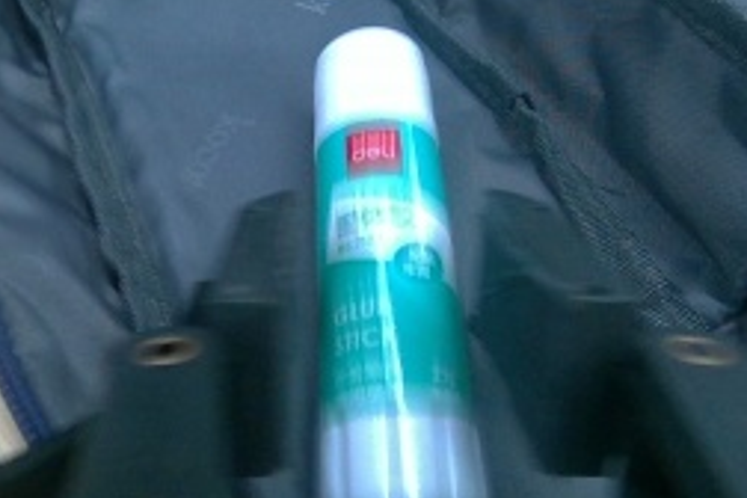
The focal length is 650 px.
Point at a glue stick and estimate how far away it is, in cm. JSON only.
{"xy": [401, 478], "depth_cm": 7.6}
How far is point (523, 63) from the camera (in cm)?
15.6
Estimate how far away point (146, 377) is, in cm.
6.4
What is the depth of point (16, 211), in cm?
12.3
